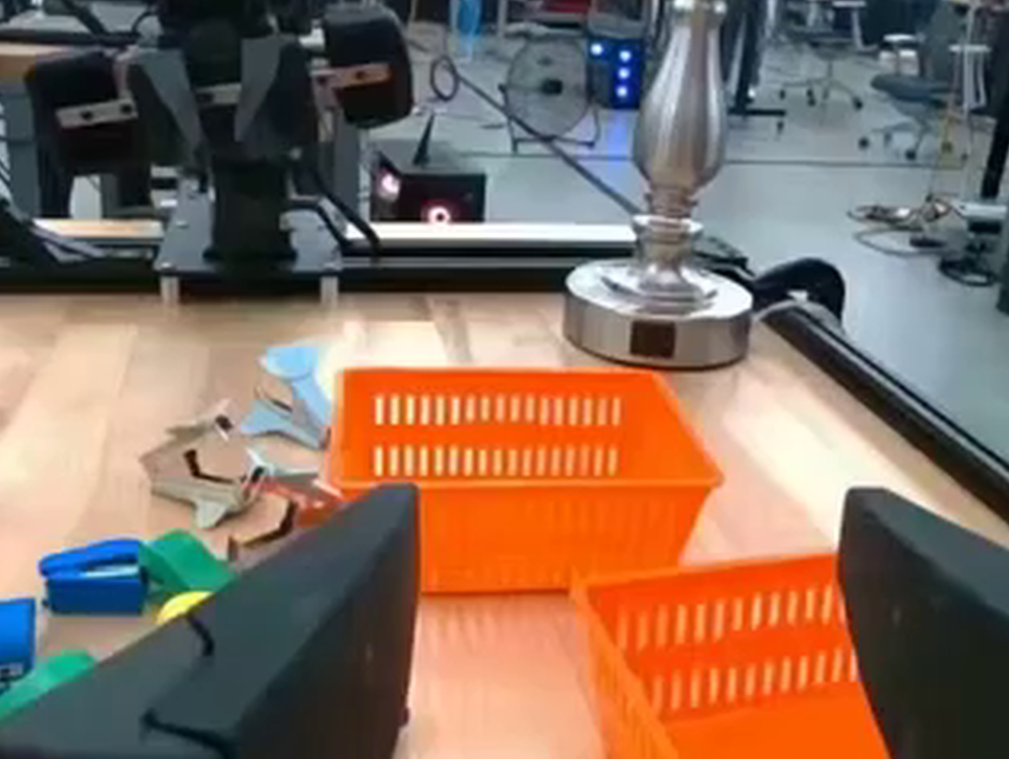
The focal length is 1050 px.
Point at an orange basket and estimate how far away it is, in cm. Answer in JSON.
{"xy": [560, 445], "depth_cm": 50.1}
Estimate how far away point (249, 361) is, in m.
0.619
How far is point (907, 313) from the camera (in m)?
3.462
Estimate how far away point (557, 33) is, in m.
4.139
